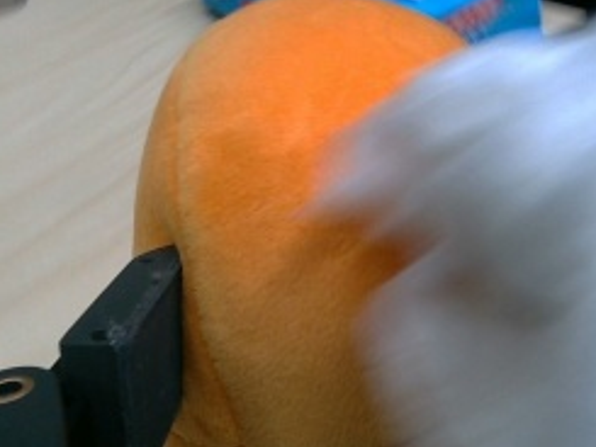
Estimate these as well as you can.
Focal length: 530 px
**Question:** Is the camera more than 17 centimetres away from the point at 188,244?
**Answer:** Nope.

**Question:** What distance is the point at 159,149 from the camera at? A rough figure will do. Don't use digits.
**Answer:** Nine centimetres.

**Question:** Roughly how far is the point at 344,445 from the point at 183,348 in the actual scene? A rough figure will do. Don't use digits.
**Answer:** Three centimetres.

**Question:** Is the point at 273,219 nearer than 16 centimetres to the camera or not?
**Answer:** Yep.

